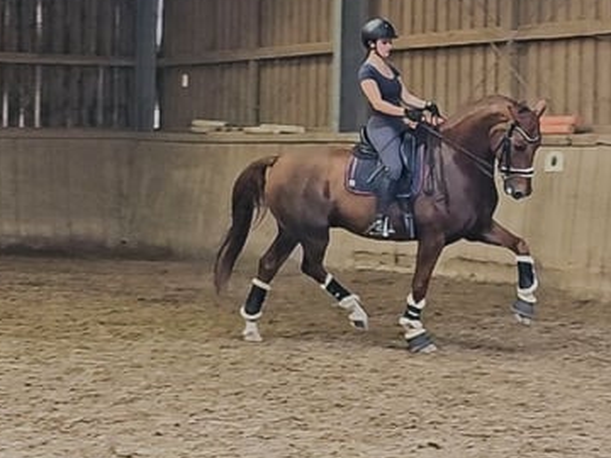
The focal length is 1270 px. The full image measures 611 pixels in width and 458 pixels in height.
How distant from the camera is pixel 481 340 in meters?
8.65

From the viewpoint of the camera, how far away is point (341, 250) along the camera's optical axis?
48.4 feet

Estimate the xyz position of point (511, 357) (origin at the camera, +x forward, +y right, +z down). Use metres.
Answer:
(7.88, 1.28, 0.80)

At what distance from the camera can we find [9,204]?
17669 millimetres

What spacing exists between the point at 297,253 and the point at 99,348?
7352 mm

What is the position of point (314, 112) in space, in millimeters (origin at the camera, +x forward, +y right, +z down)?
(16454, 121, -1500)

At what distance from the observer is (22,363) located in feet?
25.4

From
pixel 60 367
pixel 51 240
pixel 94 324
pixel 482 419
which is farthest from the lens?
pixel 51 240

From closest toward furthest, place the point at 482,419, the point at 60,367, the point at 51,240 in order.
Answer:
the point at 482,419 → the point at 60,367 → the point at 51,240

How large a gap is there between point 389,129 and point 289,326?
6.33 feet

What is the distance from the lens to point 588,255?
1144 cm

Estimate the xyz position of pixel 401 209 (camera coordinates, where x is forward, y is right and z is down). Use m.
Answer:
(8.13, 0.61, -0.12)

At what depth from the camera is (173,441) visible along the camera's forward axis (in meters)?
5.46

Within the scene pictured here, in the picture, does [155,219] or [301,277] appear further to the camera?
[155,219]

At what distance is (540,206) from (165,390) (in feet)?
20.6

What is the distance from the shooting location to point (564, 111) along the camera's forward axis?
12878mm

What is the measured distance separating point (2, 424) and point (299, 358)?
2.28m

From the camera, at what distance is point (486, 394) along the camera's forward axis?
657 cm

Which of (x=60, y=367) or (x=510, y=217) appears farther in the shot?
(x=510, y=217)

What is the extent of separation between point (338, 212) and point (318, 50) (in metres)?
8.15

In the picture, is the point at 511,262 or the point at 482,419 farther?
the point at 511,262

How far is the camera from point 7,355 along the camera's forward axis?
810 centimetres

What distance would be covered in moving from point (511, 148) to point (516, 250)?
643 mm
